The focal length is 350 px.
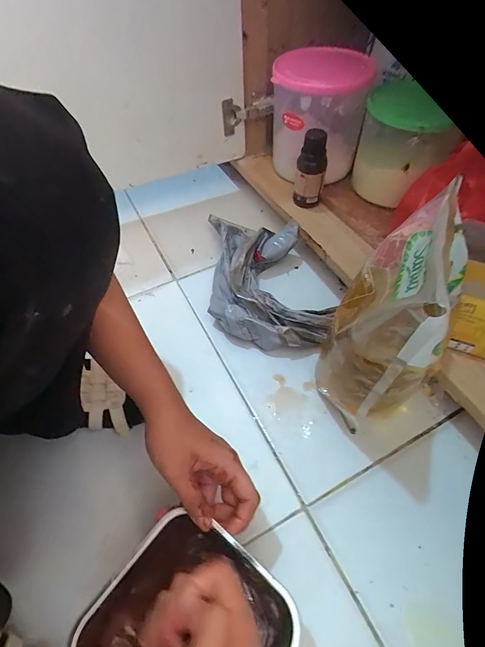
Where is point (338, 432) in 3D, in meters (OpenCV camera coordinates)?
(0.121, 0.138, 0.440)

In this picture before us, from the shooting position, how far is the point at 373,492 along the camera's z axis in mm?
402

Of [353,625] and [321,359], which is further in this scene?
[321,359]

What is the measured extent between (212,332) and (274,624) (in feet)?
1.162

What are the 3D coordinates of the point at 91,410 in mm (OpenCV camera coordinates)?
(-186, 107, 427)

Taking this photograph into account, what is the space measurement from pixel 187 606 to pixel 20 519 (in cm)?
29.0

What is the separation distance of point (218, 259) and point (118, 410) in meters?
0.304

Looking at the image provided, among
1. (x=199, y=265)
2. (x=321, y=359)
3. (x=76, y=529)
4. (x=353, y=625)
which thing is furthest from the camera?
(x=199, y=265)

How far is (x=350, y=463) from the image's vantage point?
0.419 metres

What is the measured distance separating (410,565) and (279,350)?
0.283 m

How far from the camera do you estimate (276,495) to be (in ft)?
1.326

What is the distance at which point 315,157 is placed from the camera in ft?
1.731

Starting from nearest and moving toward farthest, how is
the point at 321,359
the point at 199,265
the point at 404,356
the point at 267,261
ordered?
the point at 404,356, the point at 321,359, the point at 267,261, the point at 199,265

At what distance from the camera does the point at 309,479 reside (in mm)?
410

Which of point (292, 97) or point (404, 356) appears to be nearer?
point (404, 356)

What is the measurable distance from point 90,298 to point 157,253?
456mm

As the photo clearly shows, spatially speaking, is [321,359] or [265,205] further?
[265,205]

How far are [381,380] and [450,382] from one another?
14.2cm

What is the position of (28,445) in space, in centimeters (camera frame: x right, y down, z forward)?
(-25.7, 14.7, 41.8)

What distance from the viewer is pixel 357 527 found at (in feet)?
1.248

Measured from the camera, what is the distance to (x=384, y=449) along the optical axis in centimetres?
42.5

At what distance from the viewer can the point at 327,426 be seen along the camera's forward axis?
1.464 ft

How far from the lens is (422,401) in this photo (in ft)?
1.507
